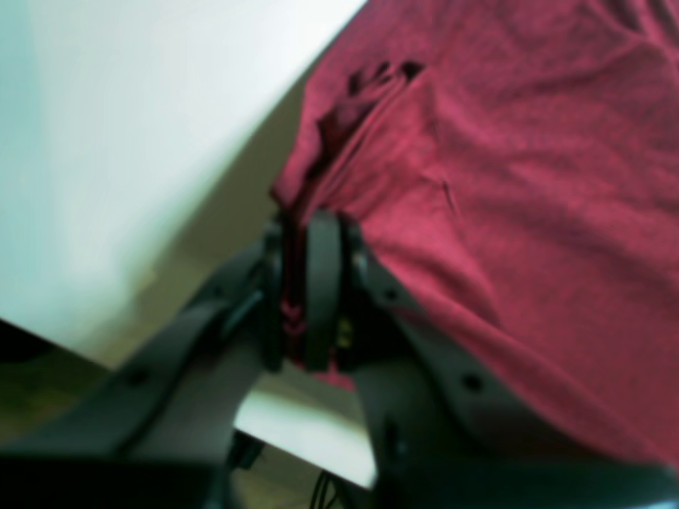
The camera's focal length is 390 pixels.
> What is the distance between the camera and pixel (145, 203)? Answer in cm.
15.0 cm
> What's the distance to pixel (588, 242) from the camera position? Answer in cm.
20.6 cm
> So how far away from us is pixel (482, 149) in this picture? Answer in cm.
18.2 cm
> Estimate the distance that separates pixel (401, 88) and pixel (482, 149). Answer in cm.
4.9 cm
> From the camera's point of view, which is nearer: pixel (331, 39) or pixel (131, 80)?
Pixel (131, 80)
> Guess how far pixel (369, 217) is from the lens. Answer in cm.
16.2 cm
